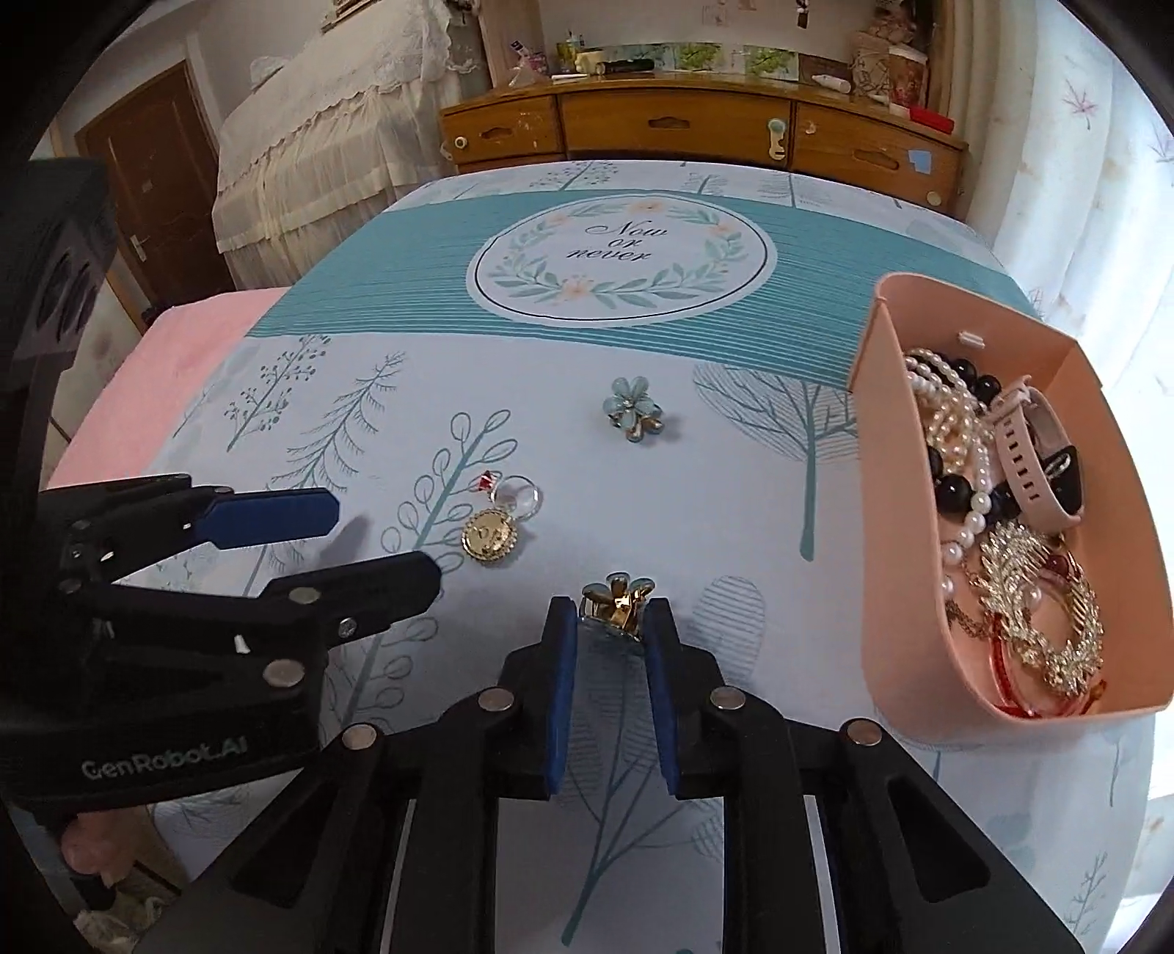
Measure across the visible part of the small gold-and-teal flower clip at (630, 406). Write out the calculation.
Physical size ≈ 2.3 cm
Endpoints: (617, 378), (644, 433)
Size in the image = √((644 - 617)² + (433 - 378)²) = 61 px
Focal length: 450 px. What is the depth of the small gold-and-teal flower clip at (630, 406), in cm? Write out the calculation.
Distance from the camera = focal length · physical size / size in the image = 450 · 2.3 / 61 = 17.0 cm
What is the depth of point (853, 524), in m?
0.140
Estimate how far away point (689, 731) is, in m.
0.070
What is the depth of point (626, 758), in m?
0.110
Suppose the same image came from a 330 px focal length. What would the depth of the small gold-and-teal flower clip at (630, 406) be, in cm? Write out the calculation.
Distance from the camera = focal length · physical size / size in the image = 330 · 2.3 / 61 = 12.4 cm
